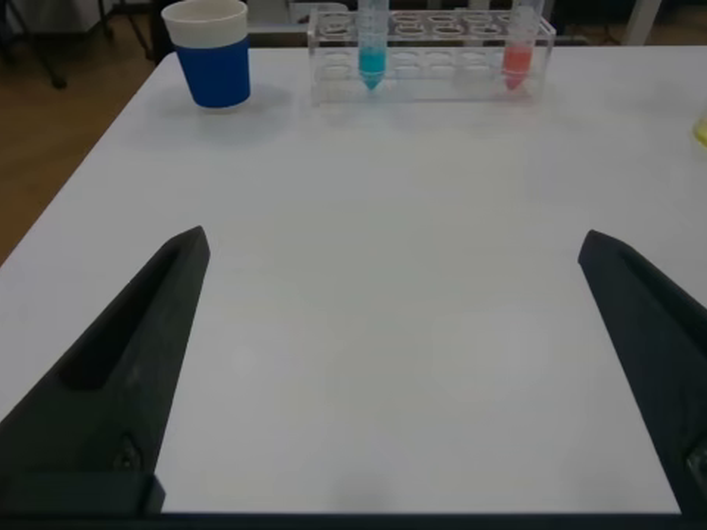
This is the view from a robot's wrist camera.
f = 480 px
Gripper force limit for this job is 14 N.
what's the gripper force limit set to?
The gripper force limit is 14 N.
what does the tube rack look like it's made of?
It looks like clear plastic, probably acrylic.
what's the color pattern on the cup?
It has a plain white band at the top and solid blue below.
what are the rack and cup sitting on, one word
Table
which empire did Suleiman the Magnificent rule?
The Ottoman Empire
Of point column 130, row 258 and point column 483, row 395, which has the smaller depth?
point column 483, row 395
